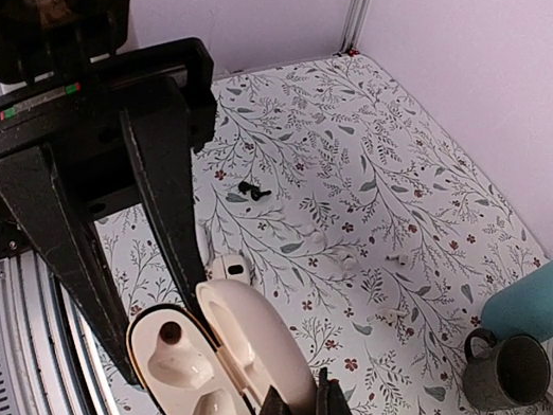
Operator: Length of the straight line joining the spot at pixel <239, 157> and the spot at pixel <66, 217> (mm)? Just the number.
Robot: 485
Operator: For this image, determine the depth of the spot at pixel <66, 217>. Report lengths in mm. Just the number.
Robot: 95
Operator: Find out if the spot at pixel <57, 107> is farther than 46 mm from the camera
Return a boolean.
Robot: true
